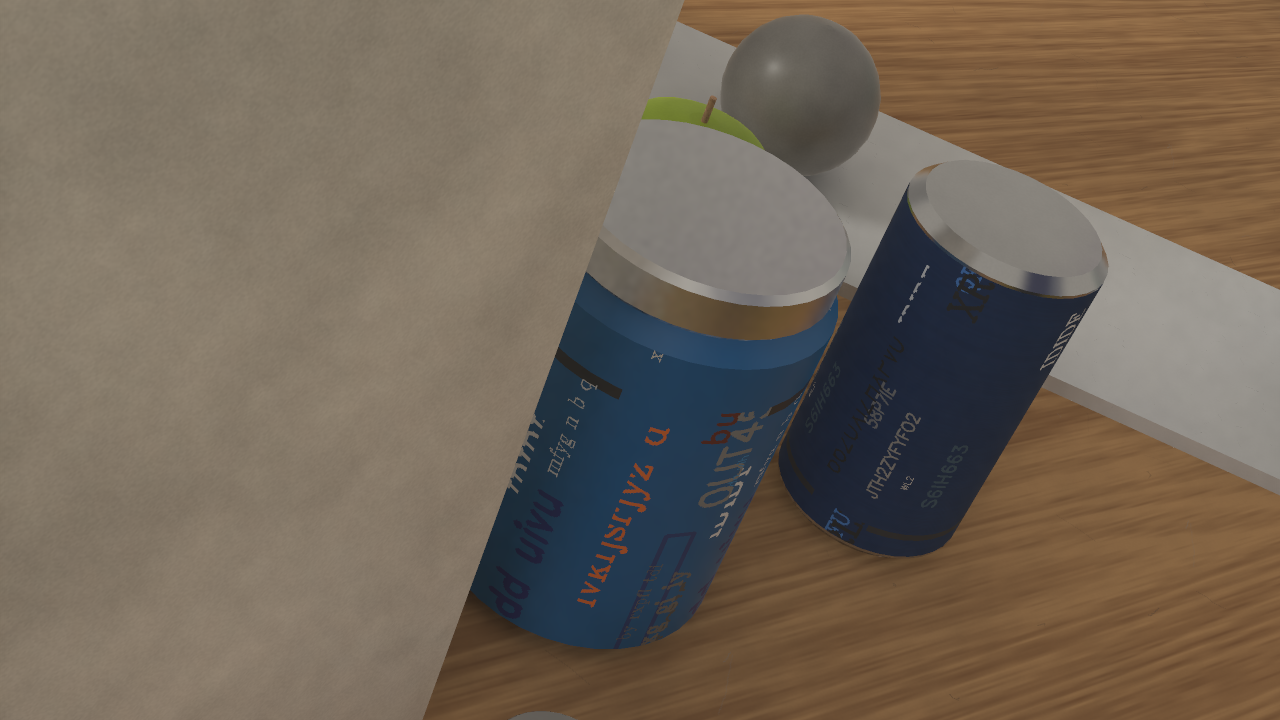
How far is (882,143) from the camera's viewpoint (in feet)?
2.585

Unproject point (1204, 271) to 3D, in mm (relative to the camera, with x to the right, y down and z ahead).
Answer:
(257, -40, 790)

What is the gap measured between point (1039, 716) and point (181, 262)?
36.1 centimetres

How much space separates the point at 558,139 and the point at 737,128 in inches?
12.01

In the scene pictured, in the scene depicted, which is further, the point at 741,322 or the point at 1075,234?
the point at 1075,234

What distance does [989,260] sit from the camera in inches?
19.93

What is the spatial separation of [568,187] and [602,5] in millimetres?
43

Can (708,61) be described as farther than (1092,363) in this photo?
Yes

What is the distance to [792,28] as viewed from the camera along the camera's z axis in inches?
27.66

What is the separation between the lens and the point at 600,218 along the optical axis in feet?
1.166

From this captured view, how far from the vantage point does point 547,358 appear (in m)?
0.378

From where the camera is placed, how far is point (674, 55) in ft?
2.594

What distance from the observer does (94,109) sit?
0.238 m

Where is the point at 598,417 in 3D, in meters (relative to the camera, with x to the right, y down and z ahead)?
(-0.011, 0.015, 0.450)

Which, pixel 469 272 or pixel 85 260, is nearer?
pixel 85 260

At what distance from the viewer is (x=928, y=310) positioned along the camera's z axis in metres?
0.520

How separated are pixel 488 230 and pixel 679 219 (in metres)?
0.123

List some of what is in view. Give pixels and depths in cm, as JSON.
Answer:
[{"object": "ball", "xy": [803, 91], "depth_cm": 69.2}]
